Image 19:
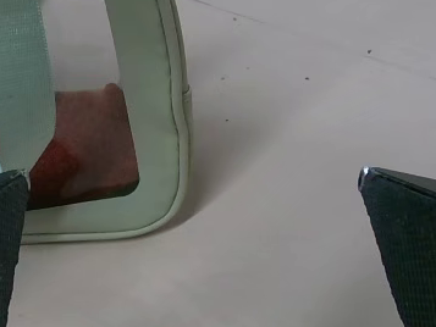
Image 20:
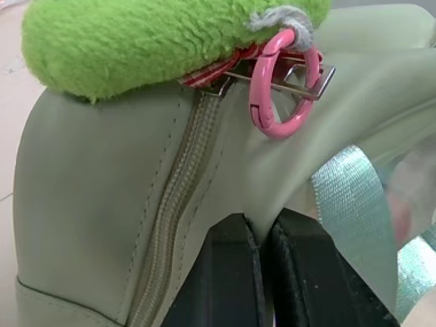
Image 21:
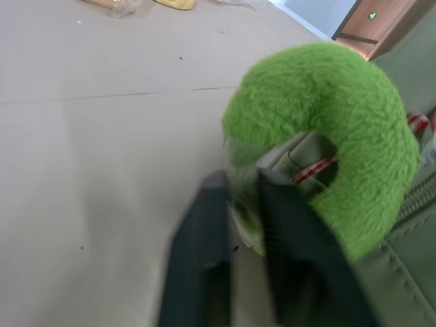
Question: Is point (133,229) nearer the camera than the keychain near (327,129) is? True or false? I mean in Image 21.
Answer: False.

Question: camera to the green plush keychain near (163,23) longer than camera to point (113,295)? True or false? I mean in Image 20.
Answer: False.

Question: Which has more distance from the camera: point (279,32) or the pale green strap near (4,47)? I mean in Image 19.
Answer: Point (279,32).

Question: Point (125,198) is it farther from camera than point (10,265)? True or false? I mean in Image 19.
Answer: True.

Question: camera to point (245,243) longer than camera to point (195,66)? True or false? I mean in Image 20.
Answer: False.

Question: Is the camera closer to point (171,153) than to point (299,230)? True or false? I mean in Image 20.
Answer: False.

